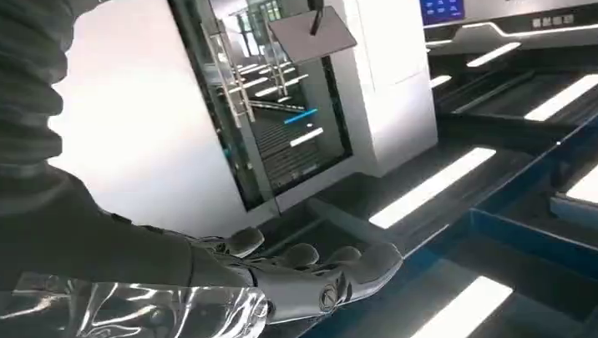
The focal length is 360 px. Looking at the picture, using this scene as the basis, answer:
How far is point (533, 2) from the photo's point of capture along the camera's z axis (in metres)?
7.937

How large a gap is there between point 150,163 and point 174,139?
0.288m

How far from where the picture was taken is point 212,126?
3.387 meters

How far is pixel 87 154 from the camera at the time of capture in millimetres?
2870

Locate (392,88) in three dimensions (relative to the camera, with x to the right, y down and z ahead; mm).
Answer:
(1045, -892, 3986)

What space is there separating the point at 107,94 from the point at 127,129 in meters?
0.311

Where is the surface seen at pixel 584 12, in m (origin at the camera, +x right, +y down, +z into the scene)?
(5.997, -3.287, 7.377)

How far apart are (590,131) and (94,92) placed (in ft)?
14.270

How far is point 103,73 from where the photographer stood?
2810 millimetres

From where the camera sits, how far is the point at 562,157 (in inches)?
121.02

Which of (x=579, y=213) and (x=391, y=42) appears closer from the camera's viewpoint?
(x=579, y=213)

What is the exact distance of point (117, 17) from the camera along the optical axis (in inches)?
109.39

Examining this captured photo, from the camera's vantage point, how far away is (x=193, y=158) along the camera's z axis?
3346 mm

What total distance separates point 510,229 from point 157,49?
2.983m

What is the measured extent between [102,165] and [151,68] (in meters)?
0.894

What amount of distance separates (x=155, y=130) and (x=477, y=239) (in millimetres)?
2717

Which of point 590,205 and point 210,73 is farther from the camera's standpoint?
point 210,73

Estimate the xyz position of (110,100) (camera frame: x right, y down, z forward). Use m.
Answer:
(-1.497, -0.545, 2.879)

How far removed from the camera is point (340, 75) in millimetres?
3976

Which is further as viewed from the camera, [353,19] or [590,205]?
[353,19]

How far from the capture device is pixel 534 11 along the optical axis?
800.3 cm
